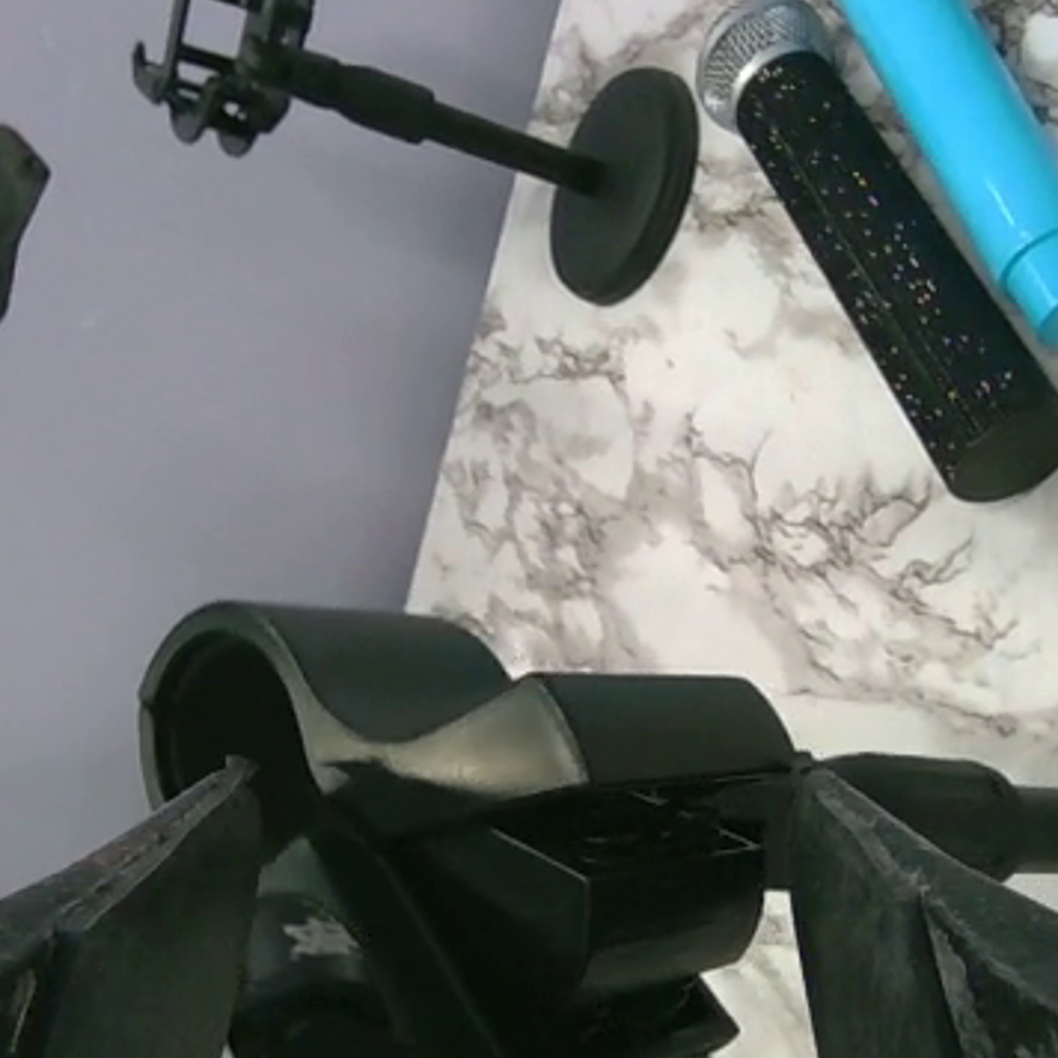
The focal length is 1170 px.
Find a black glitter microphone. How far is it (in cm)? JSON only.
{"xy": [994, 426], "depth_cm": 31.7}
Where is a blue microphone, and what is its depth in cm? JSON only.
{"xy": [1032, 233], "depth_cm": 32.0}
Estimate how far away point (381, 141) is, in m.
0.683
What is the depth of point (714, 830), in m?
0.160
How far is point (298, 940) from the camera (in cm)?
50.5
